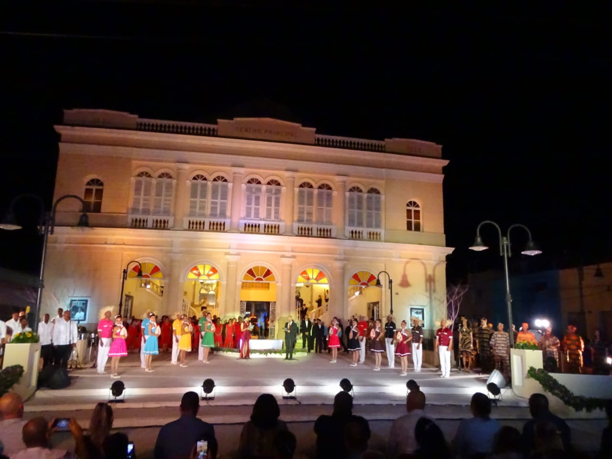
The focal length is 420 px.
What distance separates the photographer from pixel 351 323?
59.7ft

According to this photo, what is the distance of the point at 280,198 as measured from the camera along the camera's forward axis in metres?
24.4

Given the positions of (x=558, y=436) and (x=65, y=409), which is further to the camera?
(x=65, y=409)

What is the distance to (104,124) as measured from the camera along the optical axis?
2369cm

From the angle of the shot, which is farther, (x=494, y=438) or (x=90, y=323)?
(x=90, y=323)

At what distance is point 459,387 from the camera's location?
39.8ft

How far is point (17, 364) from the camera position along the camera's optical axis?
9.92 m

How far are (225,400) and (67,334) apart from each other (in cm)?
576

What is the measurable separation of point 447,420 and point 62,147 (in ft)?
75.8

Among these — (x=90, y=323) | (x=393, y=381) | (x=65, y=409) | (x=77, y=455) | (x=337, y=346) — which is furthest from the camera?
(x=90, y=323)

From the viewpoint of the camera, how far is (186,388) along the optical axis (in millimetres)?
10867

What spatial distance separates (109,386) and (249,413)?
4191 mm

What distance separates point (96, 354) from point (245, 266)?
9068mm

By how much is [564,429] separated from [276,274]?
19146 millimetres

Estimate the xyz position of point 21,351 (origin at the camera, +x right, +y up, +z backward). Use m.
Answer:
(-6.75, -2.88, -10.05)

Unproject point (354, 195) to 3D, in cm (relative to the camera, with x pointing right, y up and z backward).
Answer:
(288, 201, -2539)

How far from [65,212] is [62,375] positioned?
14.2 metres

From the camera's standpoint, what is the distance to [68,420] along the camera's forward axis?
440 cm

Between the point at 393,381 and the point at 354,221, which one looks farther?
the point at 354,221

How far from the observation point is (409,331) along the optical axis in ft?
49.8

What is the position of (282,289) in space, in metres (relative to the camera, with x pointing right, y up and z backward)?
(-1.31, -3.31, -23.42)

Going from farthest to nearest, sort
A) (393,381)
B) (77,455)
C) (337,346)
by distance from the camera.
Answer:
(337,346) > (393,381) > (77,455)

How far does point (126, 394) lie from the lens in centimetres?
1045
